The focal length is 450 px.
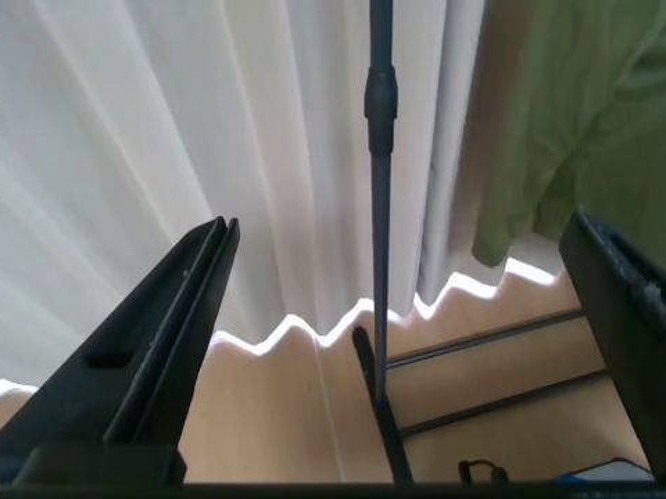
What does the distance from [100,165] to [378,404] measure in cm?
75.5

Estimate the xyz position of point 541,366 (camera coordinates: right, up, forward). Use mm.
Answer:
(522, -293, 1100)

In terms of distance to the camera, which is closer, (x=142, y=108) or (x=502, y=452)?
(x=142, y=108)

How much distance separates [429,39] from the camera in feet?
2.028

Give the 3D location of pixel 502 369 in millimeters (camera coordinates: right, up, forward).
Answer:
(424, -300, 1107)

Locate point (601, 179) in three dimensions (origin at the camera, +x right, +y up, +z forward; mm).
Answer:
(355, 93, 576)

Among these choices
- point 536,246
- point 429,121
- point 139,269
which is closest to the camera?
point 429,121

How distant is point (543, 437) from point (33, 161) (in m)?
1.108

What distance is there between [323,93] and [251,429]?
797mm

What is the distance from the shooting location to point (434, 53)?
24.72 inches

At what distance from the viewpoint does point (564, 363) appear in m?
1.096

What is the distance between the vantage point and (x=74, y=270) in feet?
2.851

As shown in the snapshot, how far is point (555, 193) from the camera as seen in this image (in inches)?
26.08

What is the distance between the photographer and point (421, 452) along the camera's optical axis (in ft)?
3.323

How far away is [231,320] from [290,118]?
2.011 ft

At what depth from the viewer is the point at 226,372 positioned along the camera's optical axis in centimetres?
119.3

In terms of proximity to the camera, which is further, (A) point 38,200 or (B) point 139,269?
(B) point 139,269

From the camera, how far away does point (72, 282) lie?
0.892 m

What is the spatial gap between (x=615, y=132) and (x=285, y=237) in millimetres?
640

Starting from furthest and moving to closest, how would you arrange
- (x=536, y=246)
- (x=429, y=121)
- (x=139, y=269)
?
(x=536, y=246) → (x=139, y=269) → (x=429, y=121)

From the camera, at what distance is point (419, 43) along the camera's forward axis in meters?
0.627

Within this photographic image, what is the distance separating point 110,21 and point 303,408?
34.77 inches
